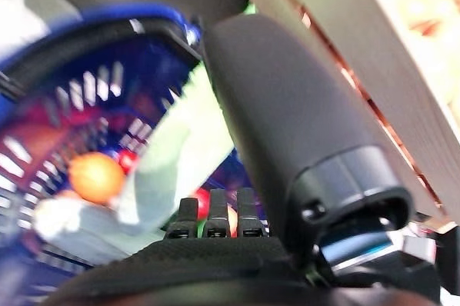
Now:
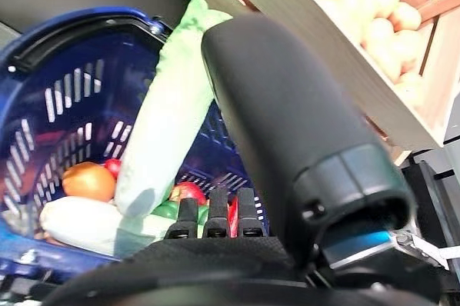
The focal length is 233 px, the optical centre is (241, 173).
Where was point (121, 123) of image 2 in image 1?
[141, 121]
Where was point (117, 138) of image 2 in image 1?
[135, 135]
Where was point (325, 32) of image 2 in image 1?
[406, 86]
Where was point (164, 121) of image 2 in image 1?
[178, 153]
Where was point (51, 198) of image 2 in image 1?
[56, 188]
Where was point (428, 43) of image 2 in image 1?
out of view
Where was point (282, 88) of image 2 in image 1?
moved
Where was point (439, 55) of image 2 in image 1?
out of view
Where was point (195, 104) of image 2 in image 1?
[217, 141]
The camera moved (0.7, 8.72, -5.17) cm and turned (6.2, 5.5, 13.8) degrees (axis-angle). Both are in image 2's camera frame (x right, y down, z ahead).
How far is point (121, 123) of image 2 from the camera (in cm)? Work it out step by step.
In image 1: (141, 121)
Lens distortion: small
Without the rotation = (141, 121) rotated by (-6.2, -5.5, -13.8) degrees = (108, 174)
Disparity in y = 174 - 123 = 51 px
Pixels from centre = 174 - 173 = 1 px
Depth = (focal length × move down - pixels from centre × move ahead) / disparity = (233 × 8.72 - 1 × (-5.17)) / 51 = (2031.76 - (-5.17)) / 51 = 2036.93 / 51 = 39.9 cm
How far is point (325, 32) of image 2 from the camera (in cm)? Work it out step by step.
In image 1: (406, 86)
Lens distortion: small
Without the rotation = (406, 86) rotated by (-6.2, -5.5, -13.8) degrees = (349, 87)
Disparity in y = 87 - 32 = 55 px
Pixels from centre = 87 - 173 = -86 px
Depth = (focal length × move down - pixels from centre × move ahead) / disparity = (233 × 8.72 - (-86) × (-5.17)) / 55 = (2031.76 - 444.62) / 55 = 1587.14 / 55 = 28.9 cm
